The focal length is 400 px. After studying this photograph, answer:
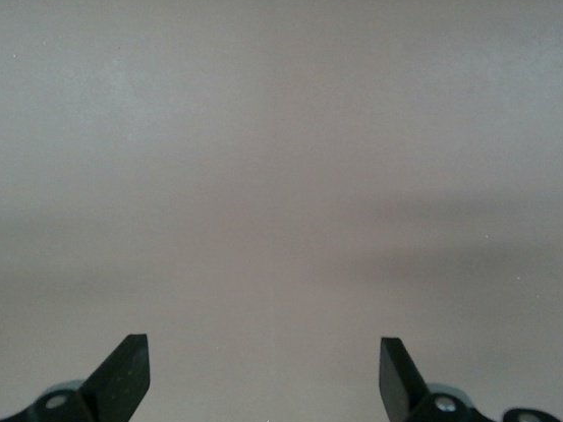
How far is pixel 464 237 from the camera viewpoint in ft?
1.766

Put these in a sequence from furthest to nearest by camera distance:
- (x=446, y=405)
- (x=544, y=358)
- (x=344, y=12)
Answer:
(x=544, y=358) → (x=344, y=12) → (x=446, y=405)

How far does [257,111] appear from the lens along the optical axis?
51.5 cm

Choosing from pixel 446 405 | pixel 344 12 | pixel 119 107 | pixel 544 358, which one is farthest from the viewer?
pixel 544 358

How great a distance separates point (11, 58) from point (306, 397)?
2.047 ft

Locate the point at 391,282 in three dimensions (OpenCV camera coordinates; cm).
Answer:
(15.6, 10.1, 55.5)

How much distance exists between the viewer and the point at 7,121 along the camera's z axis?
53.2cm

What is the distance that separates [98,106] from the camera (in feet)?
1.715

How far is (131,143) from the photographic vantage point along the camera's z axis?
1.740 ft

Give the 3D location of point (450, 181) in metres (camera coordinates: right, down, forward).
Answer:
(0.229, -0.040, 0.524)

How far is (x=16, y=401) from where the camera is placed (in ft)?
2.018

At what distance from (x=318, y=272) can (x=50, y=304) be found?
392 mm

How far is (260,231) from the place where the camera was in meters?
0.547

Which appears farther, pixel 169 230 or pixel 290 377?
pixel 290 377

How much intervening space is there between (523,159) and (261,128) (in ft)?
1.162

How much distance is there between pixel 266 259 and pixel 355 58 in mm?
295

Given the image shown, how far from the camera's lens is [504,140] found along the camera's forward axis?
51.0 cm

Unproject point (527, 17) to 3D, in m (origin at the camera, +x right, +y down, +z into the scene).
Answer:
(0.312, -0.245, 0.479)

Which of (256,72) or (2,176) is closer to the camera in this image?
(256,72)

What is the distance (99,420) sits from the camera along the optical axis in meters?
0.118

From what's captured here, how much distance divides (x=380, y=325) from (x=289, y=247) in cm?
17.6

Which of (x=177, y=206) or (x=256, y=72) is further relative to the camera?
(x=177, y=206)

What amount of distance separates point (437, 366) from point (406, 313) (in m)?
0.098
